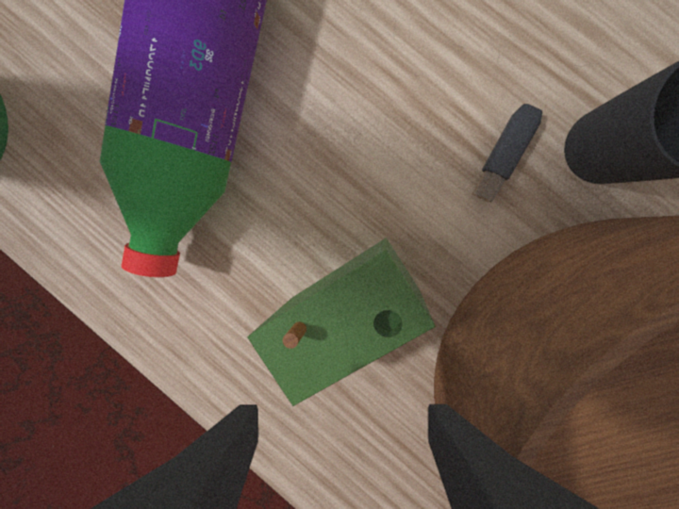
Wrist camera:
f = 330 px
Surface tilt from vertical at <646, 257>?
1 degree
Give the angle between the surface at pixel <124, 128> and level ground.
7 degrees
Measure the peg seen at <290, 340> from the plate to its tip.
1.5cm
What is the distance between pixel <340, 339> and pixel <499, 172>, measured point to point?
13.1cm
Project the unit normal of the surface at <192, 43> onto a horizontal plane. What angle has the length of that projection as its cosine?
56 degrees
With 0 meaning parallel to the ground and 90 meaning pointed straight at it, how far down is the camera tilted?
79 degrees
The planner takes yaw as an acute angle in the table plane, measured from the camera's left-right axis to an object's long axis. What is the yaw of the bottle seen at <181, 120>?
74 degrees
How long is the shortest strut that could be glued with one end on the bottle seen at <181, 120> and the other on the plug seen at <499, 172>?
14.4cm
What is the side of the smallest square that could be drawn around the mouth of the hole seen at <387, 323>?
1.2cm
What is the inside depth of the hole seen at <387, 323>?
1.0cm
